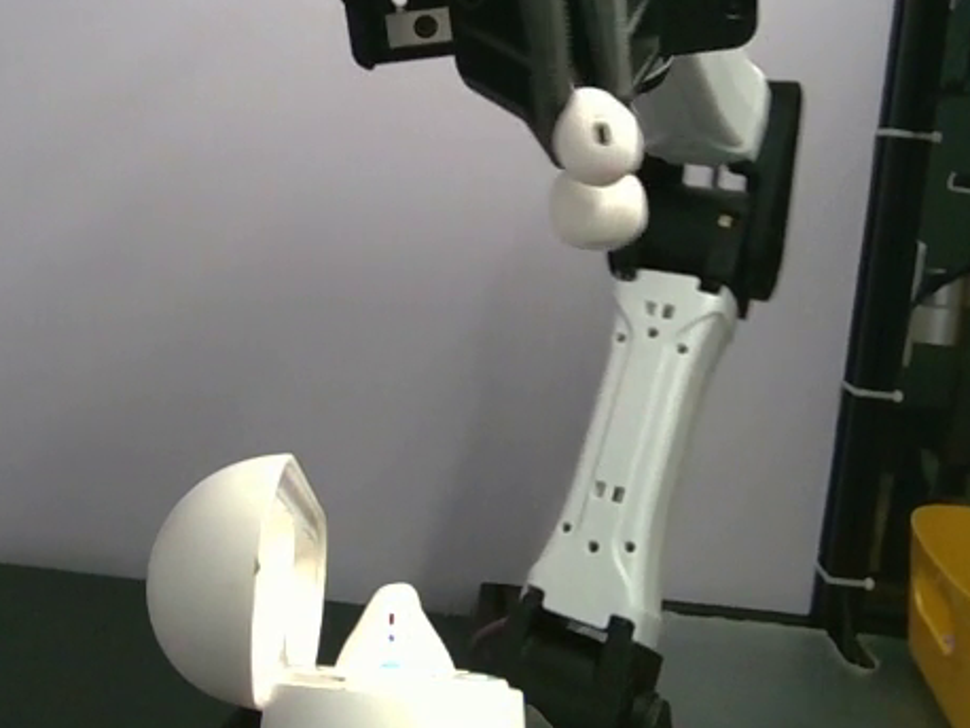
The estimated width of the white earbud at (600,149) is 1.4 centimetres.
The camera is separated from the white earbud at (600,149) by 13.6 centimetres.
